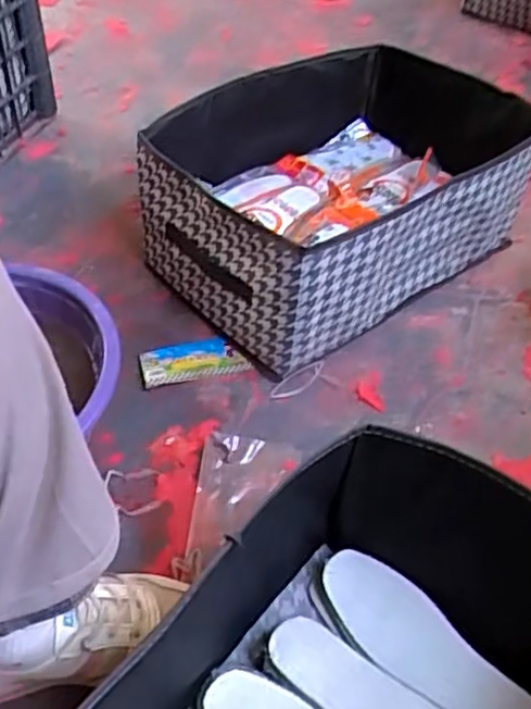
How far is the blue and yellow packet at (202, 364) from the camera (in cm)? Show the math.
Endpoints: (140, 374), (243, 355)
True size ~ 12.0 cm
Apparent size = sqrt((243 - 140)**2 + (374 - 355)**2) = 105 px
Focal length ~ 710 px
Depth = focal length * true size / apparent size = 710 * 12.0 / 105 = 81.1 cm
